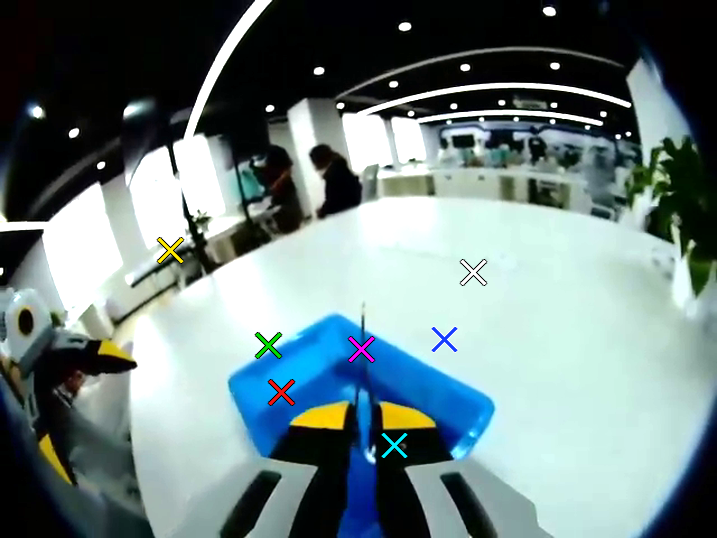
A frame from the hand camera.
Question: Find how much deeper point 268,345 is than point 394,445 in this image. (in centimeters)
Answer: Point 268,345 is 22.4 cm farther back.

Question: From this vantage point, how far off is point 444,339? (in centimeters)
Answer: Depth: 24.3 cm.

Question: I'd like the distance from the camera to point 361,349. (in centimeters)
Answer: Depth: 20.3 cm.

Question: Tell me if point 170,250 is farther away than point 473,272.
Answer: yes

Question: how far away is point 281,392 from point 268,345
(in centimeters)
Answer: I'd say 10.1 cm.

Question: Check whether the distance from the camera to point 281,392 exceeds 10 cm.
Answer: yes

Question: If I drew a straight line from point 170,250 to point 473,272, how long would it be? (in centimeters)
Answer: roughly 92.2 cm

